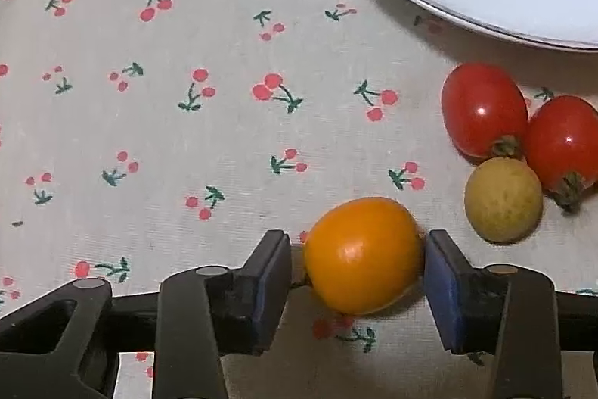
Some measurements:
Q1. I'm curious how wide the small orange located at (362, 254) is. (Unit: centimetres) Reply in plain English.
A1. In reality, the small orange located at (362, 254) is 3.2 centimetres wide.

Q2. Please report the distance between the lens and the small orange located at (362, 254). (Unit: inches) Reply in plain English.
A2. The camera is separated from the small orange located at (362, 254) by 5.5 inches.

